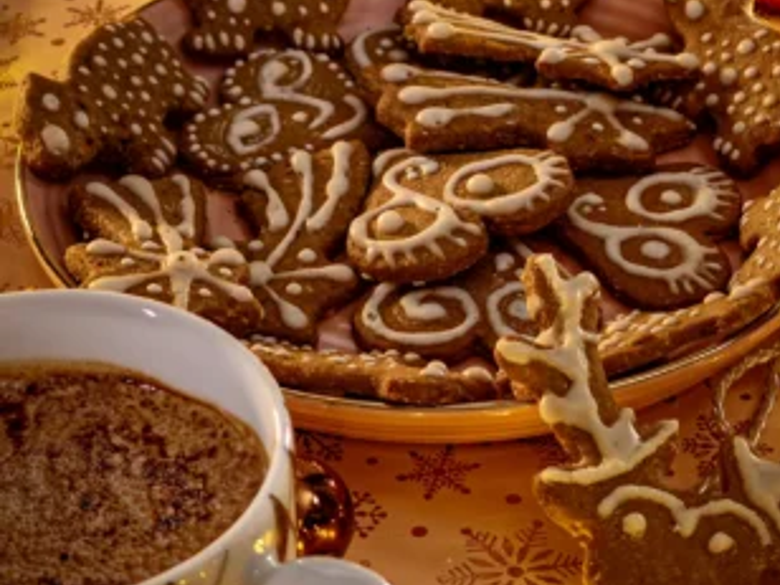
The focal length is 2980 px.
The estimated length of the gingerbread cookie at (525, 120) is 7.0 centimeters.
The distance from the camera to the reflective metallic ornament at (322, 510) is 58.7 centimeters.
From where the picture was taken, the cookie with eye icing at (452, 208) is about 63.9 centimeters away.
The gingerbread cookie at (525, 120) and the cookie with eye icing at (452, 208) are 4.2 centimeters apart.
